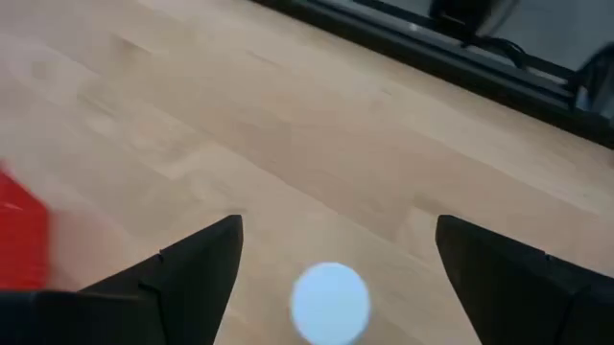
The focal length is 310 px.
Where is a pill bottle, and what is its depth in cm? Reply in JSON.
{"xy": [331, 302], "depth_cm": 20.3}
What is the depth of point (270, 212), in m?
0.231
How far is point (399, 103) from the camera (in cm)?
26.9
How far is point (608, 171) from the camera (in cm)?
23.3
